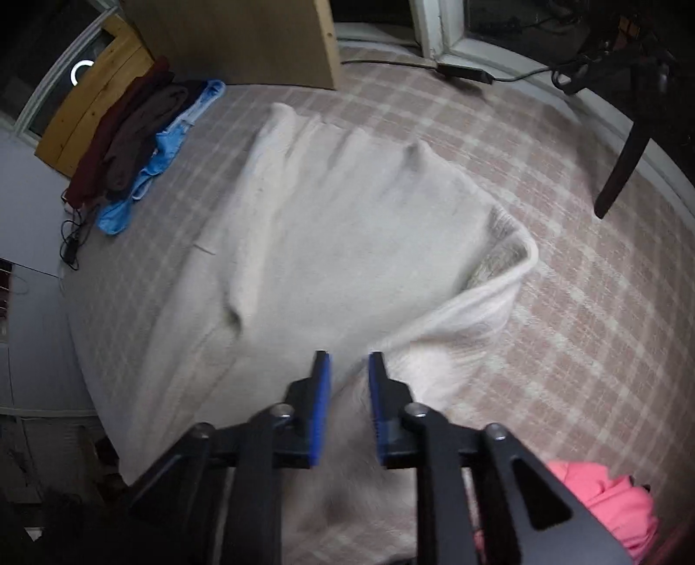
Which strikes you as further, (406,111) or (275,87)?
(275,87)

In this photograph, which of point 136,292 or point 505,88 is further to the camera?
point 136,292

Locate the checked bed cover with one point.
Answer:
[587,304]

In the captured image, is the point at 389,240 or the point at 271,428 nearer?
the point at 271,428

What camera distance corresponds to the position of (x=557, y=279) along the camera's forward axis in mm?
155

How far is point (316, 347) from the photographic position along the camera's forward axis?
0.625ft

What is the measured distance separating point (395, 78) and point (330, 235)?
0.218 m

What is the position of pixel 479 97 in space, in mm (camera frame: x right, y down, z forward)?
(141, -205, 206)

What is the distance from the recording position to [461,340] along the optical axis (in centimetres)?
14.7

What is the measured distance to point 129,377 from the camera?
9.83 inches

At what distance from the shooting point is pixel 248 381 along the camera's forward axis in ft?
0.652

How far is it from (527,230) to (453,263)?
0.070 m

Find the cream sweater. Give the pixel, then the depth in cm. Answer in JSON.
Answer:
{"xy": [348, 226], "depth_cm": 20.5}

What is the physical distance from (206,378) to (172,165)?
0.329m

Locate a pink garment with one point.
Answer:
(608, 500)

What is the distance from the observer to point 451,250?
18.3cm

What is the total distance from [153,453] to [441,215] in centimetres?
39.4

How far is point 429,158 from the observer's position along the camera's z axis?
20.2 centimetres

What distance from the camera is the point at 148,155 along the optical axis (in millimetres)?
291

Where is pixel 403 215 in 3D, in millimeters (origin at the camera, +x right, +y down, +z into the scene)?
(43, -56, 196)
